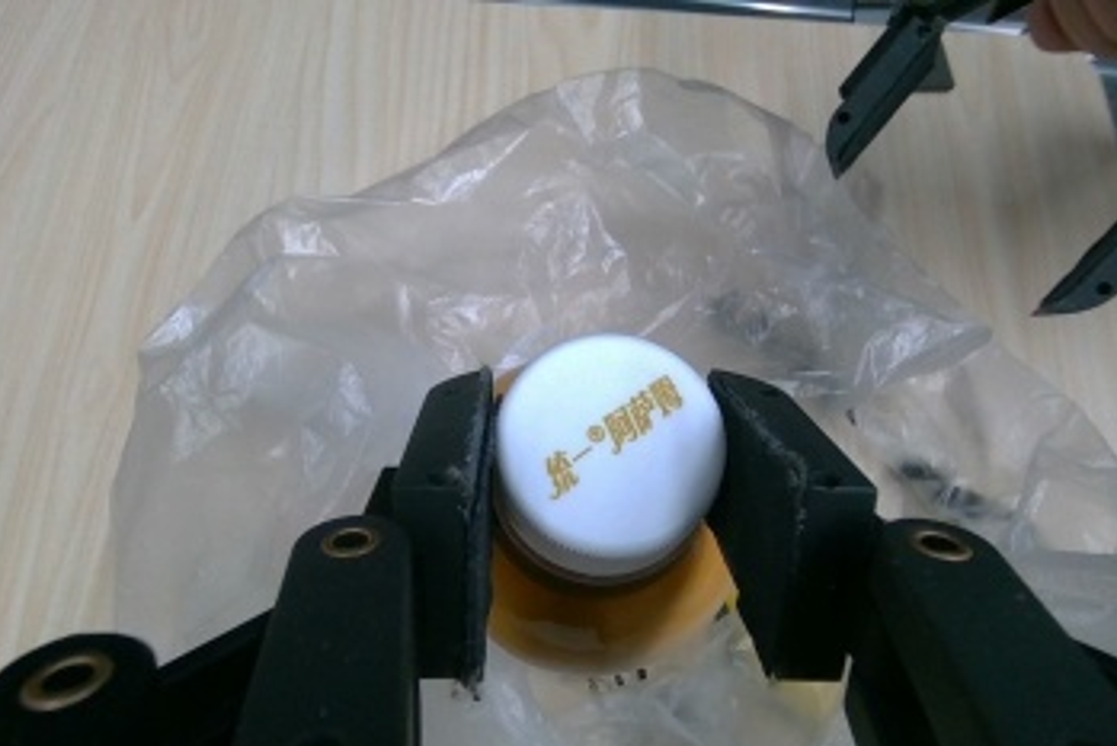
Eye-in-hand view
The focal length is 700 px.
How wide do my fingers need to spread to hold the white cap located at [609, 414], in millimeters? 29 millimeters
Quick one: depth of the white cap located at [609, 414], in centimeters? 9.2 centimeters
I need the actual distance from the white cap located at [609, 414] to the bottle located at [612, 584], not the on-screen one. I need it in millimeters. 22 millimeters
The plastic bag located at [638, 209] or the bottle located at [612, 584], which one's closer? the bottle
